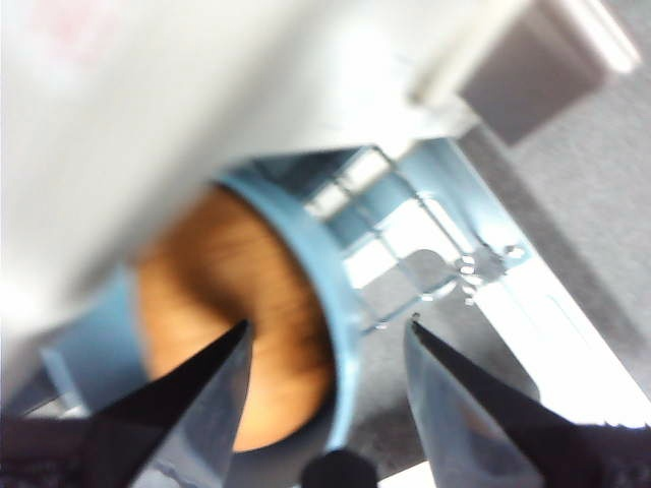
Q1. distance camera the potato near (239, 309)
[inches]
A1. about 5.6 inches

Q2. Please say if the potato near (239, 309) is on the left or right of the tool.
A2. left

